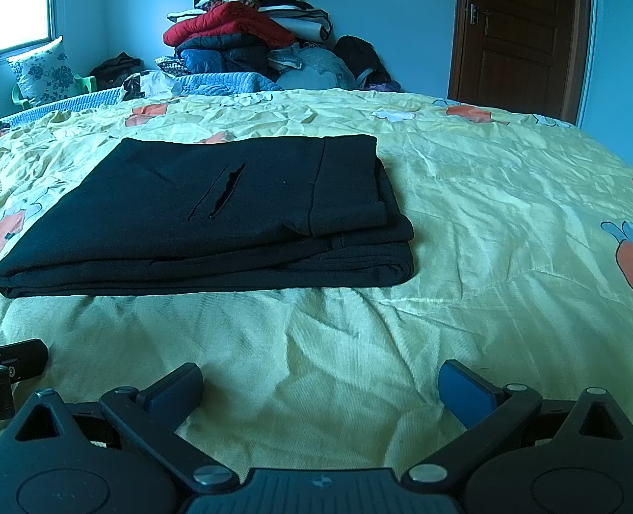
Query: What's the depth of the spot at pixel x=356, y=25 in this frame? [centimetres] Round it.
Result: 201 cm
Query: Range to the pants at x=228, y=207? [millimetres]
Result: 220 mm
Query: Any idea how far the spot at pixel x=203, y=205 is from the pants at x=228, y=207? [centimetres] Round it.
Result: 2 cm
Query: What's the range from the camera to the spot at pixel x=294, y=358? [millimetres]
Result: 155 mm
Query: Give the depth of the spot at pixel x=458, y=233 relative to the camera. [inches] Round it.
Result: 9 in
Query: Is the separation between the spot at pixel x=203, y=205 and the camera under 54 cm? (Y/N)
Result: Y
